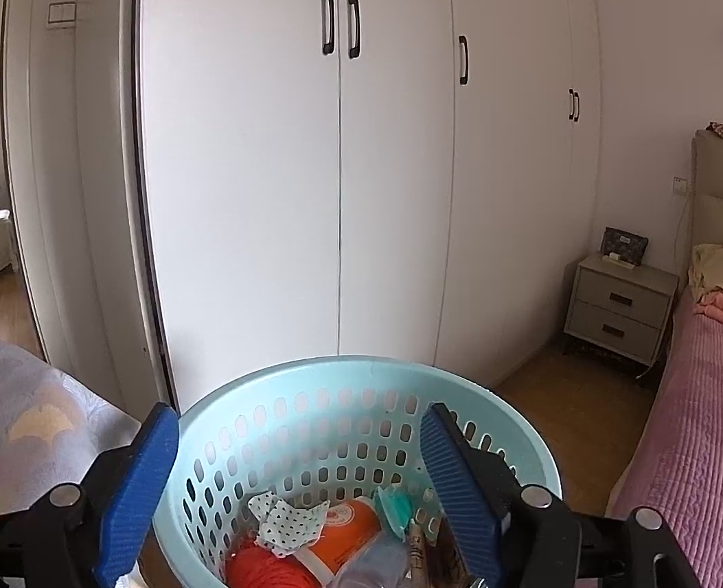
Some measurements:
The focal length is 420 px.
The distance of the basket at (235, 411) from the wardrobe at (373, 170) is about 58.5 centimeters.
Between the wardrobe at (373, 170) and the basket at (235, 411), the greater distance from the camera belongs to the wardrobe.
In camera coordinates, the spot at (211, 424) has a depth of 29.5 centimeters.
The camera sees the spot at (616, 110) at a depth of 167.1 centimeters.
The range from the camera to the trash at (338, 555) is 32.3 centimeters.
